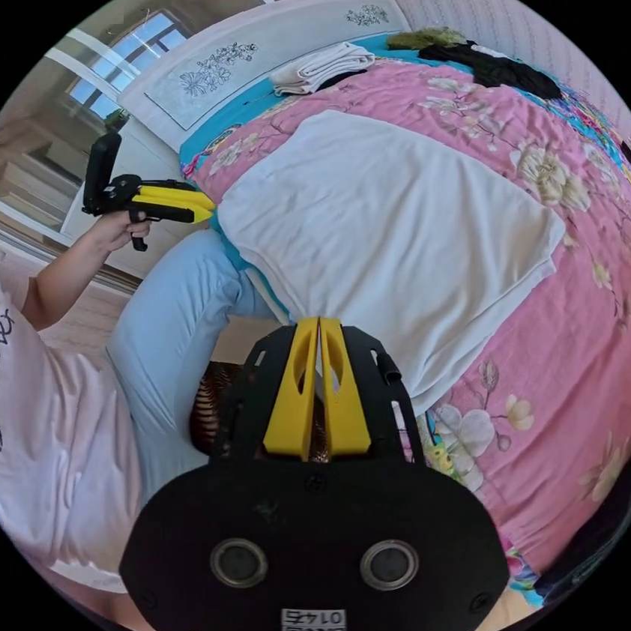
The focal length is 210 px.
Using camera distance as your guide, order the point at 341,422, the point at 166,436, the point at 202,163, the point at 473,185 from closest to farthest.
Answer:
the point at 341,422, the point at 473,185, the point at 166,436, the point at 202,163

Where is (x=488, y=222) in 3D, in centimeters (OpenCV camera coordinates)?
(18.6, -10.0, 16.7)

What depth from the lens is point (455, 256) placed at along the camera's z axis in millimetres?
176

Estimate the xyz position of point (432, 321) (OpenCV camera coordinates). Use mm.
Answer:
(103, 5, 170)

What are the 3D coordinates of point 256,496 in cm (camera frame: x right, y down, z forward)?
(-1.5, 4.5, 4.0)

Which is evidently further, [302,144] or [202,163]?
[202,163]

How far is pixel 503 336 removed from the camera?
14.9cm

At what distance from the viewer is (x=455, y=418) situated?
15.4cm

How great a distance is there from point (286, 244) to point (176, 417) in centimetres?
31.1

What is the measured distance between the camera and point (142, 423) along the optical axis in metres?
0.22

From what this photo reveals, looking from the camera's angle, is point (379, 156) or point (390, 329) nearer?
point (390, 329)

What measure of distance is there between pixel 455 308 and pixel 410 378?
75 millimetres

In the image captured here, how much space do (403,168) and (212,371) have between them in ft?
1.61

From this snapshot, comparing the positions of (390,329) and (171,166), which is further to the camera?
(171,166)

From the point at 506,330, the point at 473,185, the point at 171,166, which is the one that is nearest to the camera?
the point at 506,330

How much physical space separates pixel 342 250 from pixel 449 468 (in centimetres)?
24.5

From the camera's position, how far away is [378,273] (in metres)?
0.20

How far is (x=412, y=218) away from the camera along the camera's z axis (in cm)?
20.2

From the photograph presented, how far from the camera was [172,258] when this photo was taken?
1.134 ft

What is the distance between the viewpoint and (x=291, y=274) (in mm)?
251

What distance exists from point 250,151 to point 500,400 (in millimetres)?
609

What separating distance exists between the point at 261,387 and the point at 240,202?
1.181 feet

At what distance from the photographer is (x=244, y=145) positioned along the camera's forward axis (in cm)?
40.8
